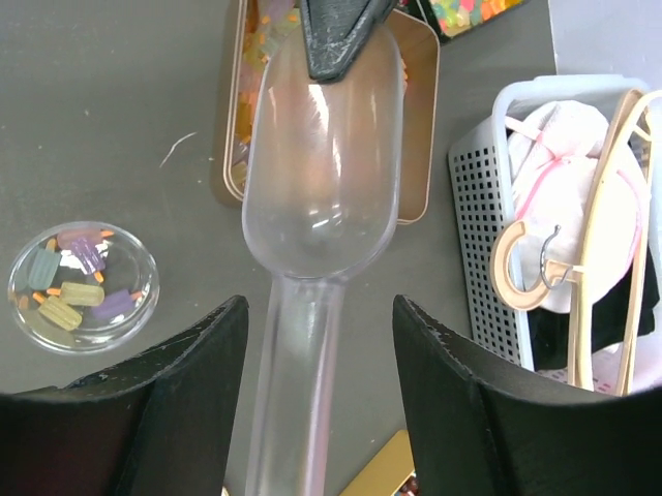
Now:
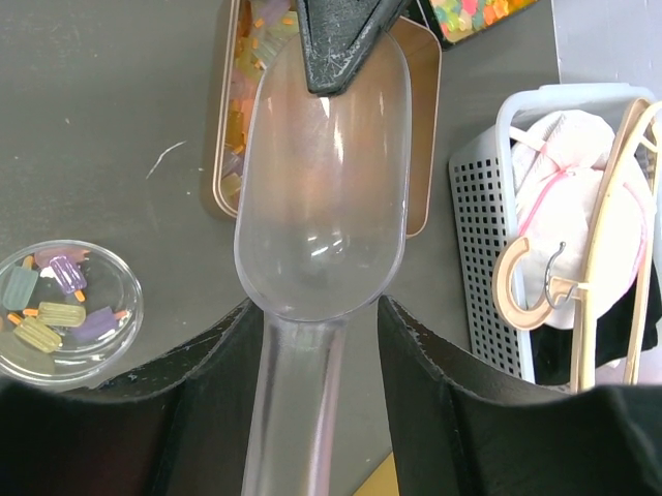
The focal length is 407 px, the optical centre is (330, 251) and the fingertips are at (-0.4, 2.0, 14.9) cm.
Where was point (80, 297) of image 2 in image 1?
[99, 278]
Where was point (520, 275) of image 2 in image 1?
[517, 258]
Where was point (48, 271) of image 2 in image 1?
[69, 253]
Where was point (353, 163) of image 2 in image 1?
[351, 145]
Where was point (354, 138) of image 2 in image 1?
[352, 122]
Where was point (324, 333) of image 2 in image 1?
[323, 290]
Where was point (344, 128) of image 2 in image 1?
[343, 112]
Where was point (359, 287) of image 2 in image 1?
[356, 251]
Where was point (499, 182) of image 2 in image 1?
[495, 169]
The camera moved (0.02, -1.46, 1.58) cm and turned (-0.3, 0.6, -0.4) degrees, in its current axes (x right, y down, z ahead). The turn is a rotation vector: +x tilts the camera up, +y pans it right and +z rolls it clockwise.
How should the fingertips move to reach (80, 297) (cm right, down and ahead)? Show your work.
In image 1: (99, 278)
Lens distortion: small
Without the rotation = (99, 278) rotated by (0.3, -0.6, 0.4) degrees = (93, 274)
Disparity in y = 274 − 297 = -23 px
Pixels from centre = 274 − 251 = 23 px
Depth = (focal length × move down − pixels from centre × move ahead) / disparity = (407 × (-1.46) − 23 × 1.58) / (-23) = (-594.22 − 36.34) / (-23) = -630.56 / (-23) = 27.4 cm
Right of the camera ≈ -17.1 cm
Down from the camera ≈ 3.1 cm
Offset = (right, down, depth) − fingertips = (-17.1, 3.1, 27.4) − (-0.4, 2.0, 14.9) = (-16.7, 1.1, 12.5) cm
Between the fingers? no
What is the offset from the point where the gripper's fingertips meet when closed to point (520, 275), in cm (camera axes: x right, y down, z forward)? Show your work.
In image 1: (517, 258)
Lens distortion: small
Without the rotation = (517, 258) rotated by (0.3, -0.6, 0.4) degrees = (512, 257)
Disparity in y = 257 − 275 = -18 px
Pixels from centre = 257 − 251 = 6 px
Depth = (focal length × move down − pixels from centre × move ahead) / disparity = (407 × (-1.46) − 6 × 1.58) / (-18) = (-594.22 − 9.48) / (-18) = -603.7 / (-18) = 33.5 cm
Right of the camera ≈ 15.8 cm
Down from the camera ≈ 2.0 cm
Offset = (right, down, depth) − fingertips = (15.8, 2.0, 33.5) − (-0.4, 2.0, 14.9) = (16.2, 0.0, 18.6) cm
Between the fingers? no
